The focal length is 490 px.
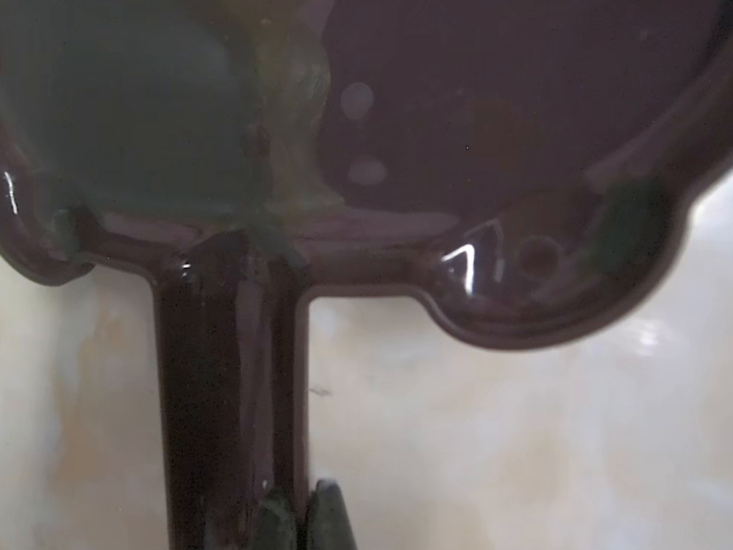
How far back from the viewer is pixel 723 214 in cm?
9.5

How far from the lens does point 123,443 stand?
120 mm

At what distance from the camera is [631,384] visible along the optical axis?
10.2cm

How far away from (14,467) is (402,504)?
0.105 m

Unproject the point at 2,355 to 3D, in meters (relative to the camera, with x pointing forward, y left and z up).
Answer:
(0.120, 0.098, -0.020)

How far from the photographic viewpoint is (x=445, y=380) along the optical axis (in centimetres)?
10.6

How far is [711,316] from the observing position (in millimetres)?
98

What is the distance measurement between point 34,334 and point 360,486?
0.292ft

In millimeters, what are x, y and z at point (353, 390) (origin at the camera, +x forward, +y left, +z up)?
(109, 4, -23)

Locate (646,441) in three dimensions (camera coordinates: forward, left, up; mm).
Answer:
(104, -51, -29)

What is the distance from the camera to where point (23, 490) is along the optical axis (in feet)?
0.420

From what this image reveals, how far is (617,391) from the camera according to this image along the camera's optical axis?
10.3cm

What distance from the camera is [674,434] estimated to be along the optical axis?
10.4 cm

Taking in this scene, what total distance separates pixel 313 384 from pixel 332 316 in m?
0.016

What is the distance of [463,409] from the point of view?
10.7 centimetres

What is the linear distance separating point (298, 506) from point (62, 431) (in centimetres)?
6.9
